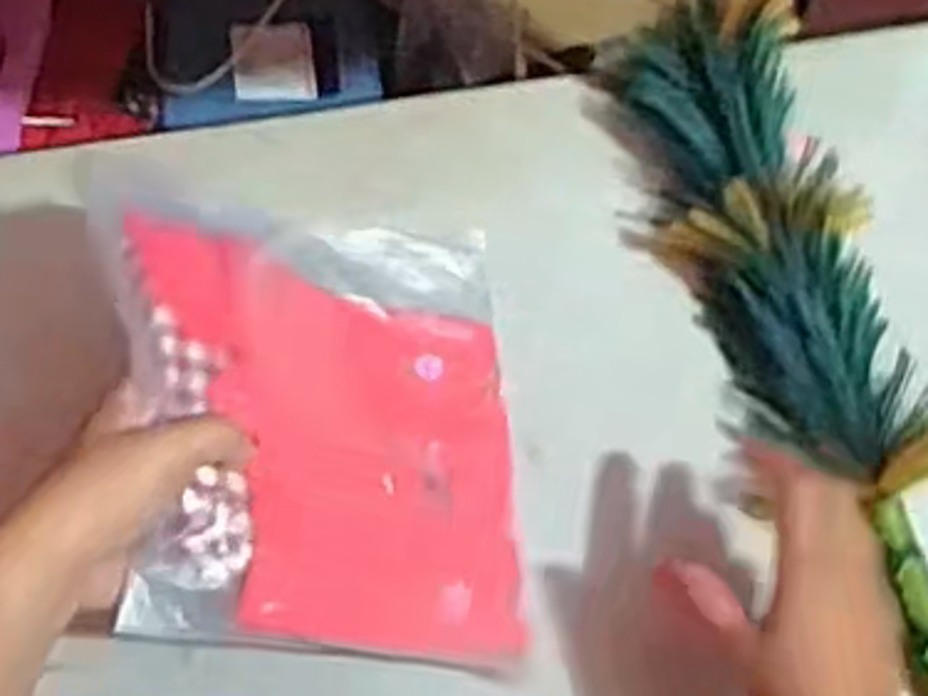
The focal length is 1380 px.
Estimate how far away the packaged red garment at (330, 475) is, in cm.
66.8
